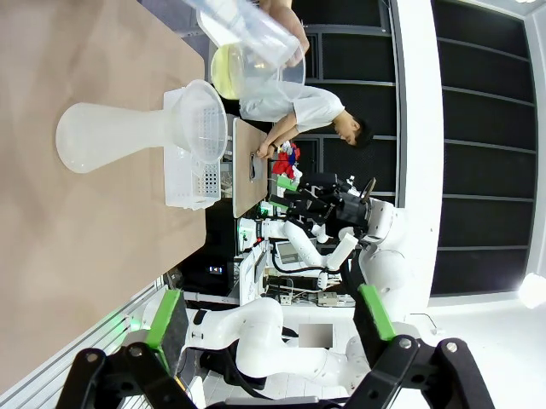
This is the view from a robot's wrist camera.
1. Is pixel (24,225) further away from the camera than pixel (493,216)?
nope
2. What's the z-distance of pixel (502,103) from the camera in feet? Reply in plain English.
Somewhere near 12.6 ft.
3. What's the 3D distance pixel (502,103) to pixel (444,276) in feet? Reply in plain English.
About 10.1 ft apart.
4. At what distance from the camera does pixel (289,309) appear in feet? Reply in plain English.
About 14.8 ft.
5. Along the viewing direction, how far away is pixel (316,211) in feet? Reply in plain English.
The camera is 1.9 ft from pixel (316,211).
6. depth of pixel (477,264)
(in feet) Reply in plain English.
14.5 ft or so.
